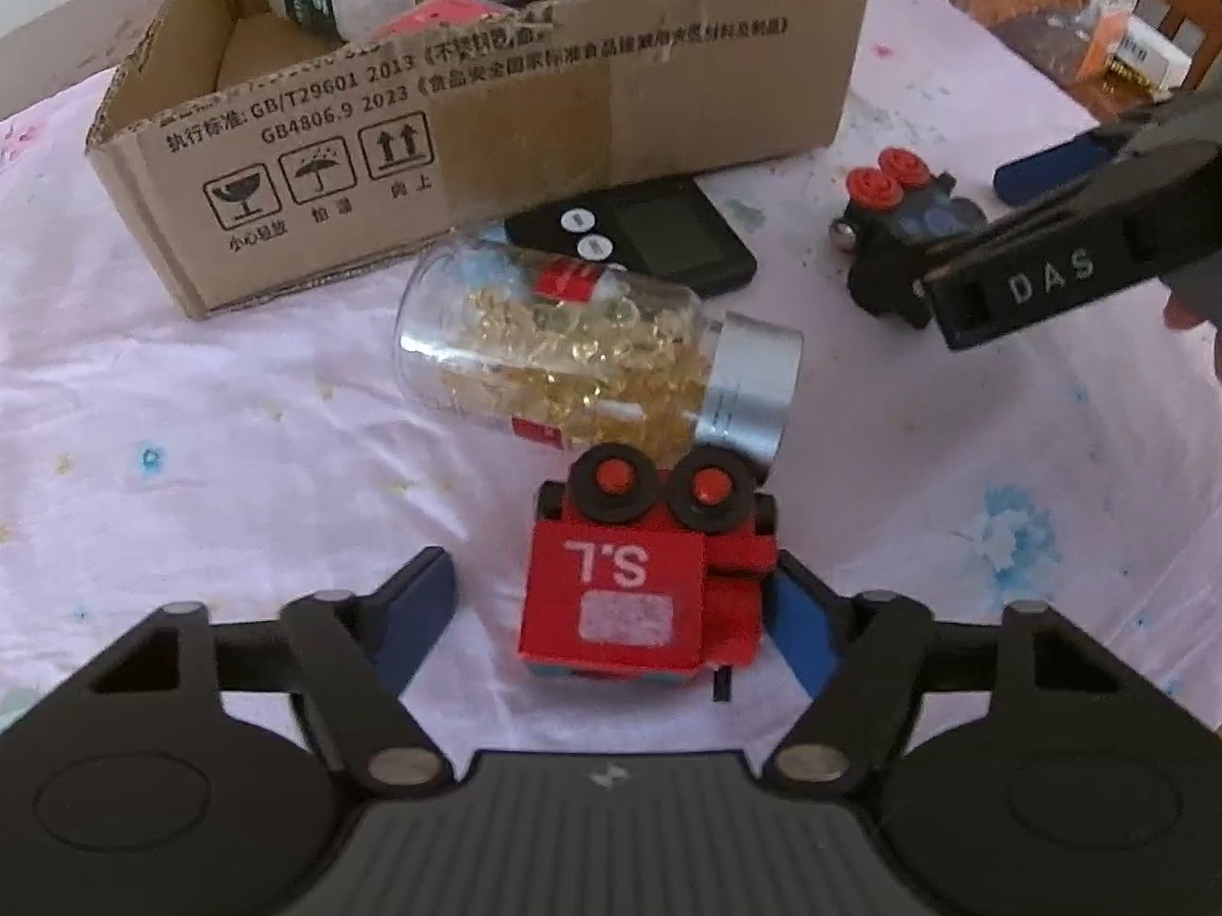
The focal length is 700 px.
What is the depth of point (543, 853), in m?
0.048
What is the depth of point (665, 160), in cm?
22.5
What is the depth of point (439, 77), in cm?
17.1
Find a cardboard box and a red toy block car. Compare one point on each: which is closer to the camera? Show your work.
Cardboard box: at (267, 160), depth: about 16.8 cm
Red toy block car: at (650, 568), depth: about 13.0 cm
Depths: 13.0 < 16.8
Closer: red toy block car
